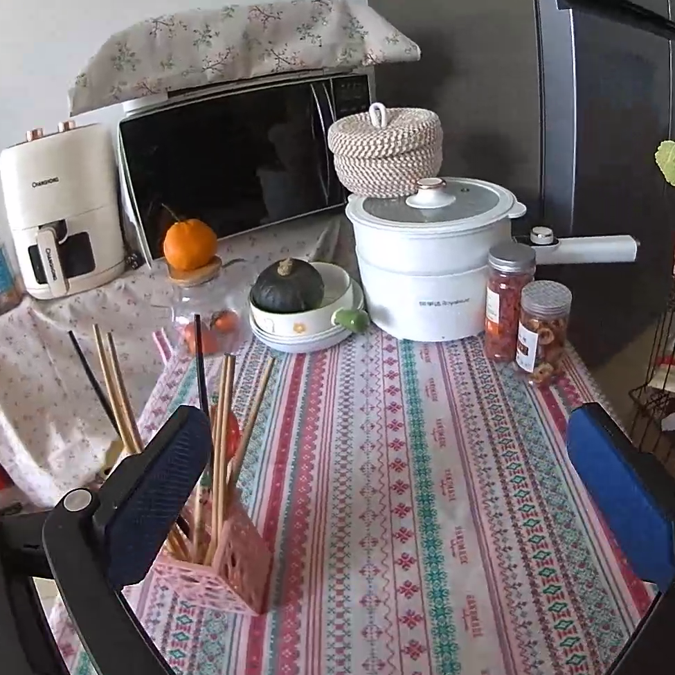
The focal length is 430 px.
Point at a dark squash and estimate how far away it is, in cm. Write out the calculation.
Pixel: (290, 287)
Edge pixels: (253, 285), (324, 285)
Span in pixels = 324 - 253 = 71 px
Real span ≈ 10.0 cm
Distance from the camera = focal length * real span / span in pixels = 430 * 10.0 / 71 = 60.6 cm
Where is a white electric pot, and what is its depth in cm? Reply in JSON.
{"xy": [424, 246], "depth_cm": 49.9}
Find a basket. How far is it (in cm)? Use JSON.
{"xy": [232, 584], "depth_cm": 23.4}
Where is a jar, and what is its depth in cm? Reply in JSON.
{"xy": [509, 259], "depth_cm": 47.6}
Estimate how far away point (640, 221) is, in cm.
80.4
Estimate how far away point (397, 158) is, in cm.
54.9
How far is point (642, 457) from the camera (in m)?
0.078
